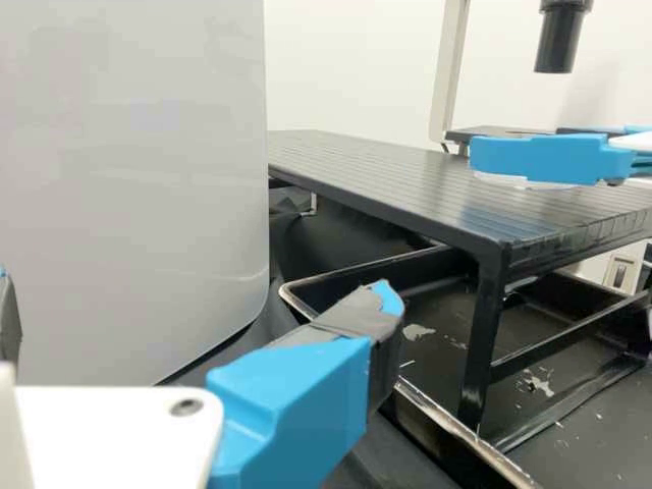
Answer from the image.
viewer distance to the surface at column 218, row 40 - 32.7 cm
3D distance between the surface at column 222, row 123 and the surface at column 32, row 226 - 14.8 cm
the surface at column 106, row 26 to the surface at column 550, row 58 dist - 53.3 cm
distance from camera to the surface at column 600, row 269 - 56.5 cm
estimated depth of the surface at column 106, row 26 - 26.4 cm
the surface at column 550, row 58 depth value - 58.4 cm
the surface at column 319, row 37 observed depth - 111.6 cm
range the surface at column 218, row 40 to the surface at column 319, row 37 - 87.1 cm
